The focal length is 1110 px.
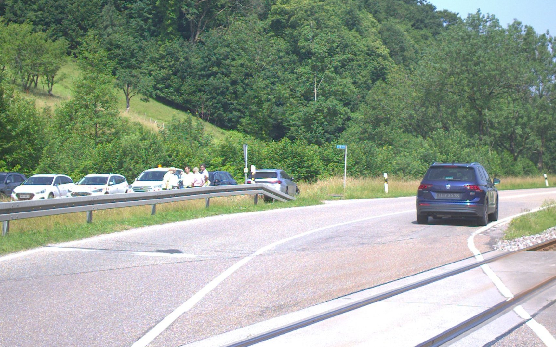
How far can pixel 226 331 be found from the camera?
31.6 ft

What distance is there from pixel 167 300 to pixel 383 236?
10994 millimetres

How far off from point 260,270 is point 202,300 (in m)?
3.24

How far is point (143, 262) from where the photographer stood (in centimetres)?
1535

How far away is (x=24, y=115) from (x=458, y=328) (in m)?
55.6

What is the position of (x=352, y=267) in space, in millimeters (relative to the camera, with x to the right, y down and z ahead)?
(1032, 1292, 15320)

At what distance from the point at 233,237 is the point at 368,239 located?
9.00 ft

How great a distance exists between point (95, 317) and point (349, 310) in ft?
8.42

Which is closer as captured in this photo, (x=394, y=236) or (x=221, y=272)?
(x=221, y=272)

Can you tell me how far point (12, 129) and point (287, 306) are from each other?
53.8 m

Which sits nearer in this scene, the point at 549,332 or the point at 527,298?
the point at 549,332

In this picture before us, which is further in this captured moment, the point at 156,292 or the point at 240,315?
the point at 156,292

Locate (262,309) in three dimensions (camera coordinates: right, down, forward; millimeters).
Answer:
(-157, 1352, 11179)

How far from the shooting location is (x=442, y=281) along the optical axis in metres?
13.9

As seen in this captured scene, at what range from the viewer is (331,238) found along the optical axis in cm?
2111

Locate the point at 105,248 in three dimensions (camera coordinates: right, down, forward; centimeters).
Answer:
(-266, 115, 1717)

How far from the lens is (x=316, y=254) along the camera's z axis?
1733 centimetres

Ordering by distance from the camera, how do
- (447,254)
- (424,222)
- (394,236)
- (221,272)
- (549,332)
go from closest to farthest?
1. (549,332)
2. (221,272)
3. (447,254)
4. (394,236)
5. (424,222)

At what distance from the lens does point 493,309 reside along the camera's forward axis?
1136 centimetres

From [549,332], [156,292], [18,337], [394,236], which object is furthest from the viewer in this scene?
[394,236]

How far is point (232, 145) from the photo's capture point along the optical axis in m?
77.1

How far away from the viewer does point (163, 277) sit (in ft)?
44.5

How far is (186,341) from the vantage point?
915cm
